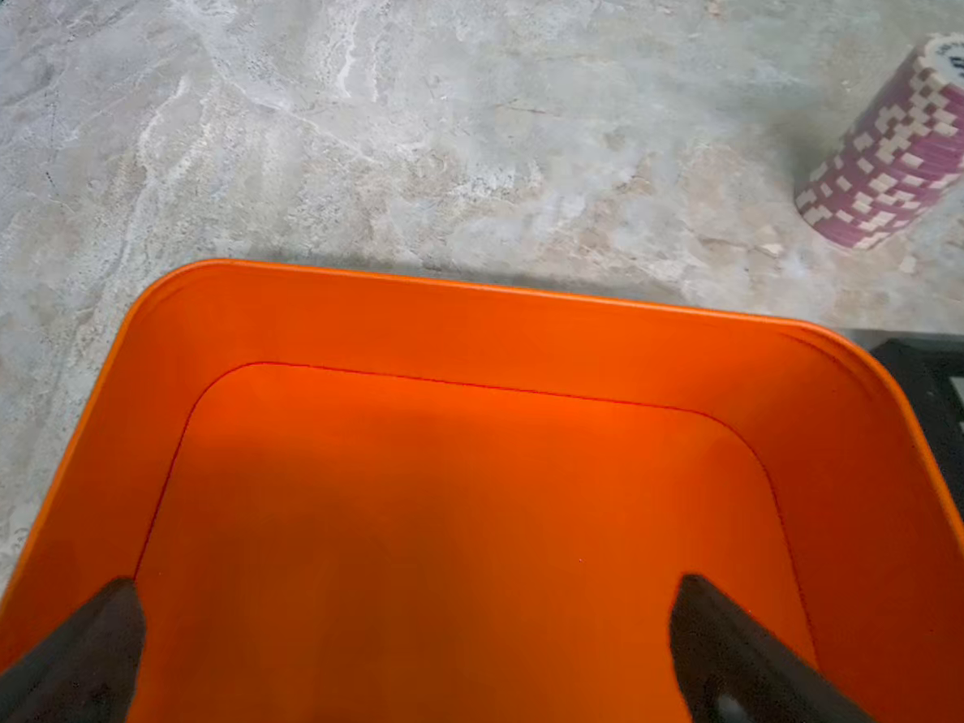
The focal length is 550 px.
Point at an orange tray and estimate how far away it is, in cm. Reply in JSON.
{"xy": [409, 486], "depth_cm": 16.5}
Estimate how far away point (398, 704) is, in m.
0.136
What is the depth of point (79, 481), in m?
0.113
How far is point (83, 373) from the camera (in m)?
0.186
